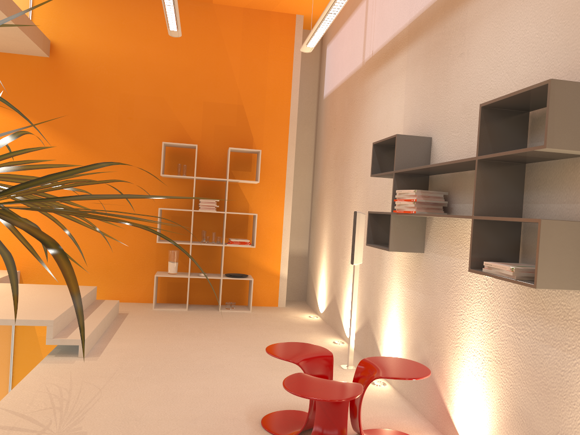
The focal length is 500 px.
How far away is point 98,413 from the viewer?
3024 mm

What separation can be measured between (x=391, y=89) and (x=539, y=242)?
2.61 meters

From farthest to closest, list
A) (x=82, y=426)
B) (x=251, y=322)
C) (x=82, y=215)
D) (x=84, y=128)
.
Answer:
(x=84, y=128) > (x=251, y=322) > (x=82, y=426) > (x=82, y=215)

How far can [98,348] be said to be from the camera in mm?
4332

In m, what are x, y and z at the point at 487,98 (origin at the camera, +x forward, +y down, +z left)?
(2.76, -0.65, -1.08)

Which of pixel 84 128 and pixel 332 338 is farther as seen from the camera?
pixel 84 128

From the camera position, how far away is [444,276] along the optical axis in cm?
312

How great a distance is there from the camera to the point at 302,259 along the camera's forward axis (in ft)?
23.6

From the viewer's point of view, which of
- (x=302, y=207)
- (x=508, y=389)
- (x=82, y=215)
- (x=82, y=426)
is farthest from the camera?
(x=302, y=207)

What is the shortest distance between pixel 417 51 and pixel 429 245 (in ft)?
4.81

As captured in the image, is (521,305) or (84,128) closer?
(521,305)

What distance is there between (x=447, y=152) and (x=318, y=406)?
1.73 metres

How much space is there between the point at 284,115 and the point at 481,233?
15.0 ft

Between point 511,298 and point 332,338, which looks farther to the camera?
point 332,338

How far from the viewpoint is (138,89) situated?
6264mm

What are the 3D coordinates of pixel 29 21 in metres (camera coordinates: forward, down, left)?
(5.35, -2.09, 2.77)

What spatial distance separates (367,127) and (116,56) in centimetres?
342

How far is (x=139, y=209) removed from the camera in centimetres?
631

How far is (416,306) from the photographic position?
3499mm

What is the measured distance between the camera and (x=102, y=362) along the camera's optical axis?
3.95 meters

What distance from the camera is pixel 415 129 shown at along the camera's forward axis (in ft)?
12.1

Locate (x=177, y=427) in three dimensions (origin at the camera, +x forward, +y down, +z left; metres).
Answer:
(2.89, 1.21, 0.65)

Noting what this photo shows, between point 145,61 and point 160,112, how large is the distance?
650 millimetres
